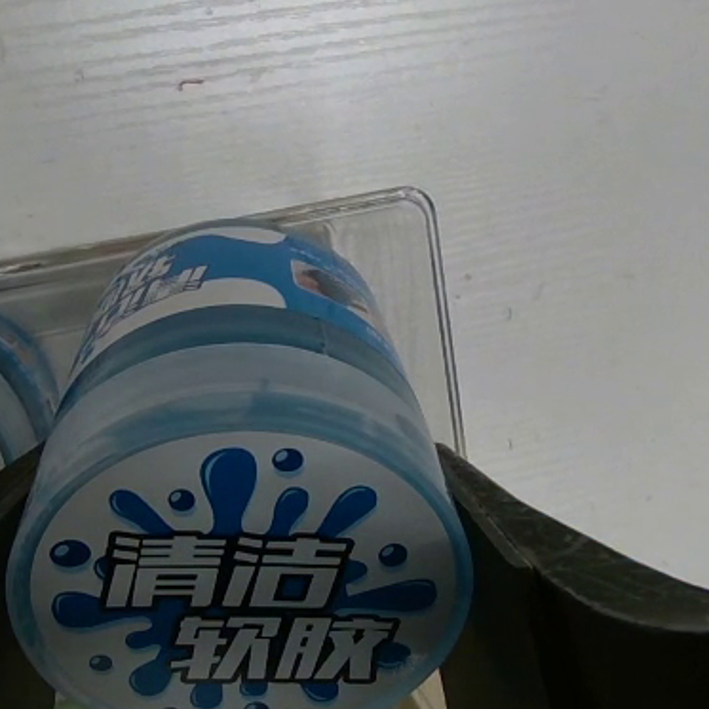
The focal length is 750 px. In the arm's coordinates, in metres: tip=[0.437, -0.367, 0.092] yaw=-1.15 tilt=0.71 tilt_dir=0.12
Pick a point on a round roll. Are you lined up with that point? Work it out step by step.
Round roll: pixel (236, 594)
Spot straight below the gripper: (253, 456)
Error right in the picture ≈ -0.013 m
Error up in the picture ≈ -0.001 m
Picture right, in the arm's axes = (cos(yaw), sin(yaw)) = (cos(-1.15), sin(-1.15)) = (0.408, -0.913)
Picture up, in the arm's axes = (-sin(yaw), cos(yaw)) = (0.913, 0.408)
Move = error right × picture right + error up × picture up = -0.013 × (0.408, -0.913) + (-0.001) × (0.913, 0.408) = (-0.006, 0.011) m
Goal = tip + move = (0.437, -0.367) + (-0.006, 0.011) = (0.431, -0.356) m
Length of the move = √((-0.006)² + 0.011²) = 0.013 m
Lined up (within 0.02 m)? 0.013 < 0.02, so yes
